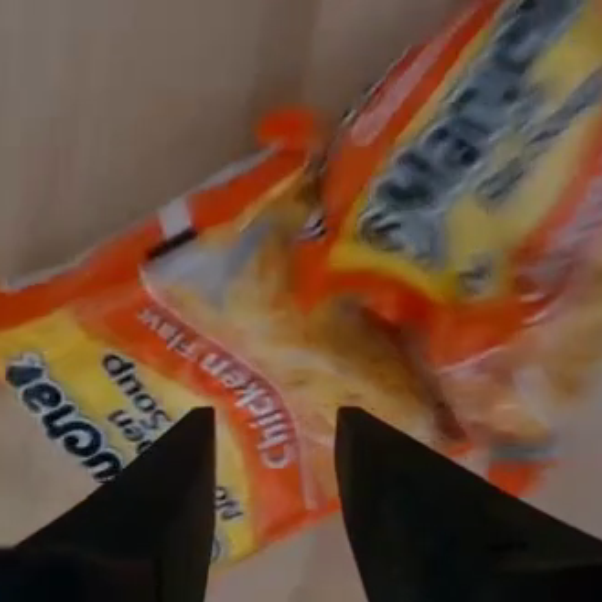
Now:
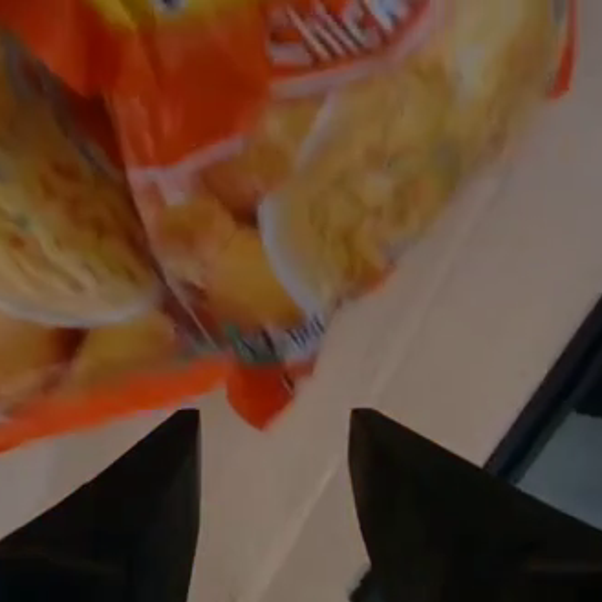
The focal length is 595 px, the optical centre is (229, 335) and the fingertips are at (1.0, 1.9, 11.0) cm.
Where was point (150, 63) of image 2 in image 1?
[453, 318]
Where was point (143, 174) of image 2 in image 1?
[442, 369]
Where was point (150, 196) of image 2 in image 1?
[447, 379]
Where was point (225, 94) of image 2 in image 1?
[500, 328]
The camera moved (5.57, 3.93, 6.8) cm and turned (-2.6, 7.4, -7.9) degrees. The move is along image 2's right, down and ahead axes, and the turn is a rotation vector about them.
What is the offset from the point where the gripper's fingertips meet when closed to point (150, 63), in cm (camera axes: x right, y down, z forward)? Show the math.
Match in image 1: (453, 318)
Lens distortion: small
With the camera's turn undone = (453, 318) rotated by (2.6, -7.4, 7.9) degrees = (371, 317)
Shift in y = 317 - 63 = 254 px
Pixels from centre = 317 - 335 = -18 px
Depth = (focal length × move down - pixels from centre × move ahead) / shift = (595 × 3.93 - (-18) × 6.8) / 254 = (2338.35 - (-122.4)) / 254 = 2460.75 / 254 = 9.7 cm
Right of the camera = (x - centre x) × depth / focal length = (150 - 229) × 9.7 / 595 = -1.3 cm
Down from the camera = (y - centre y) × depth / focal length = (63 - 335) × 9.7 / 595 = -4.4 cm
Offset = (right, down, depth) - fingertips = (-1.3, -4.4, 9.7) - (1.0, 1.9, 11.0) = (-2.3, -6.3, -1.3) cm
Between the fingers? no
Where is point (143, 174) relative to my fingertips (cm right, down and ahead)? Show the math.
Match in image 1: (442, 369)
Lens distortion: small
With the camera's turn undone = (442, 369) rotated by (2.6, -7.4, 7.9) degrees = (354, 364)
Shift in x = 354 - 143 = 211 px
Pixels from centre = 354 - 229 = 125 px
Depth = (focal length × move right - pixels from centre × move ahead) / shift = (595 × 5.57 - 125 × 6.8) / 211 = (3314.15 - 850) / 211 = 2464.15 / 211 = 11.7 cm
Right of the camera = (x - centre x) × depth / focal length = (143 - 229) × 11.7 / 595 = -1.7 cm
Down from the camera = (y - centre y) × depth / focal length = (174 - 335) × 11.7 / 595 = -3.2 cm
Offset = (right, down, depth) - fingertips = (-1.7, -3.2, 11.7) - (1.0, 1.9, 11.0) = (-2.7, -5.1, 0.7) cm
Between the fingers? no
